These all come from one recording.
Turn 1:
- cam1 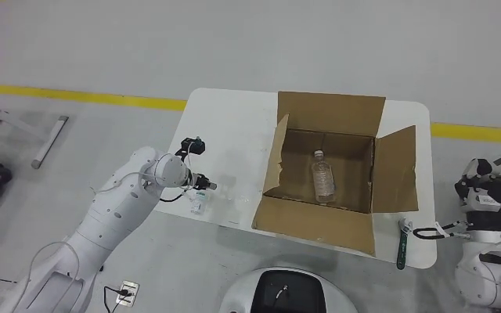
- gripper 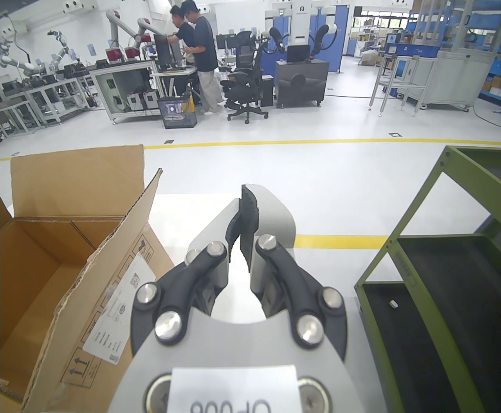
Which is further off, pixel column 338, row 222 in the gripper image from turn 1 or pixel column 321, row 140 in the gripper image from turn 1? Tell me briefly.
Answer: Pixel column 321, row 140 in the gripper image from turn 1 is more distant.
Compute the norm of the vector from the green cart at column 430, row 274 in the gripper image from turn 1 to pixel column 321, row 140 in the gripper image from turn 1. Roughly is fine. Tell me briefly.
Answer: approx 2.0m
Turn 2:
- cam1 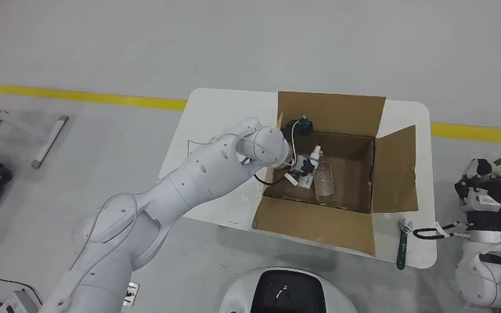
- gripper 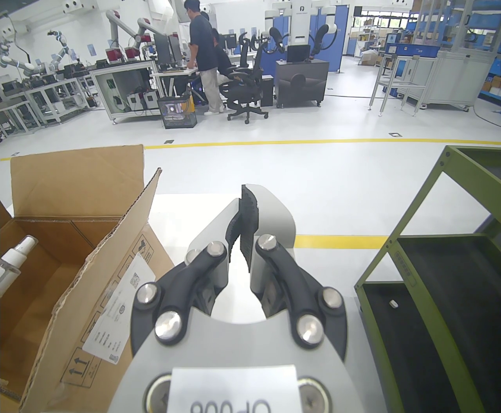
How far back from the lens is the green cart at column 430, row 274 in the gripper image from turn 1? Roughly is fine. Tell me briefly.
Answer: Depth: 0.5m.
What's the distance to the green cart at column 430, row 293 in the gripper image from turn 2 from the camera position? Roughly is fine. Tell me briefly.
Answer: 0.5m from the camera.
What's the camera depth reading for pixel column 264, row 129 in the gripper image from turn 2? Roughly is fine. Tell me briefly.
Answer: Pixel column 264, row 129 in the gripper image from turn 2 sits about 2.6m away.
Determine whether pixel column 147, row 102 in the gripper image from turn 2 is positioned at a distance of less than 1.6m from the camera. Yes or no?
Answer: no
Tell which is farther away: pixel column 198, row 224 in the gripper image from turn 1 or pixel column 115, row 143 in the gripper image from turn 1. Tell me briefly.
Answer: Pixel column 115, row 143 in the gripper image from turn 1 sits farther back.
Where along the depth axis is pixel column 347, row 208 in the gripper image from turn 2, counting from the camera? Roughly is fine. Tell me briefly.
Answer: Maybe 1.3m.
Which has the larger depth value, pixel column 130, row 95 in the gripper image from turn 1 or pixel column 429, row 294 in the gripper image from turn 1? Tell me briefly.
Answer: Pixel column 130, row 95 in the gripper image from turn 1 is further away.
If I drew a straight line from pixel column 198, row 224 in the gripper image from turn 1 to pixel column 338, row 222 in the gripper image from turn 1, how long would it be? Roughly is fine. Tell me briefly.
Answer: I'd say 1.1m.
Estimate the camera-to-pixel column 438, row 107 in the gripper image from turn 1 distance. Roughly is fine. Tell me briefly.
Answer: 2.9m or so.
